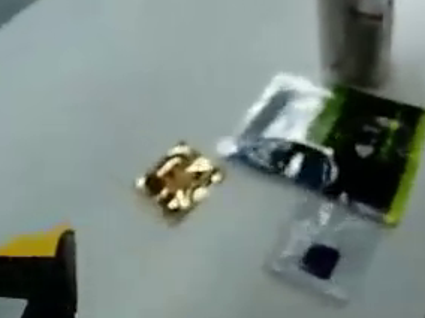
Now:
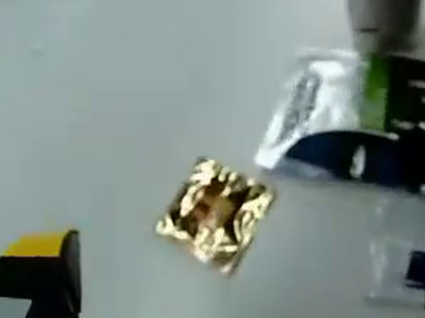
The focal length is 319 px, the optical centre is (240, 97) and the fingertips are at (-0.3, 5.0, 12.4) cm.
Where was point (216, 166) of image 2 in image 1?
[190, 149]
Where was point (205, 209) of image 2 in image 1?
[172, 177]
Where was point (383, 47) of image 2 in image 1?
[346, 80]
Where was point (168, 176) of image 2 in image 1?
[152, 150]
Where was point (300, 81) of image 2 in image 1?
[270, 97]
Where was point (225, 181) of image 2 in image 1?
[192, 161]
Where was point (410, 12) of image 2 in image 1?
[372, 54]
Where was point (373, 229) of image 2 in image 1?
[291, 218]
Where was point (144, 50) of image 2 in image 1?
[162, 55]
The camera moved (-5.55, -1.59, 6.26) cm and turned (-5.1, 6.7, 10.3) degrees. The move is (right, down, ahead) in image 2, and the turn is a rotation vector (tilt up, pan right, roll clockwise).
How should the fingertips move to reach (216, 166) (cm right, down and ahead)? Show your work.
In image 1: (190, 149)
Lens distortion: small
Corrected for the turn = (190, 149) rotated by (5.1, -6.7, -10.3) degrees = (160, 133)
Parallax in x = 160 - 216 = -56 px
Pixels from centre = 160 - 240 = -80 px
Depth = (focal length * move right - pixels from centre * move ahead) / parallax = (319 * (-5.55) - (-80) * 6.26) / (-56) = (-1770.45 - (-500.8)) / (-56) = -1269.65 / (-56) = 22.7 cm
Right of the camera = (x - centre x) * depth / focal length = (216 - 240) * 22.7 / 319 = -1.7 cm
Down from the camera = (y - centre y) * depth / focal length = (166 - 97) * 22.7 / 319 = 4.9 cm
From the fingertips = (right, down, depth) - fingertips = (-1.7, 4.9, 22.7) - (-0.3, 5.0, 12.4) = (-1.4, -0.1, 10.3) cm
Would closing now pinch that exact spot? no
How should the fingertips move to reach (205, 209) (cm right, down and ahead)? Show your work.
In image 1: (172, 177)
Lens distortion: small
Corrected for the turn = (172, 177) rotated by (5.1, -6.7, -10.3) degrees = (147, 164)
Parallax in x = 147 - 205 = -58 px
Pixels from centre = 147 - 240 = -93 px
Depth = (focal length * move right - pixels from centre * move ahead) / parallax = (319 * (-5.55) - (-93) * 6.26) / (-58) = (-1770.45 - (-582.18)) / (-58) = -1188.27 / (-58) = 20.5 cm
Right of the camera: about -2.4 cm
Down from the camera: about 7.6 cm
From the fingertips = (right, down, depth) - fingertips = (-2.4, 7.6, 20.5) - (-0.3, 5.0, 12.4) = (-2.1, 2.6, 8.1) cm
Would closing now pinch that exact spot? no
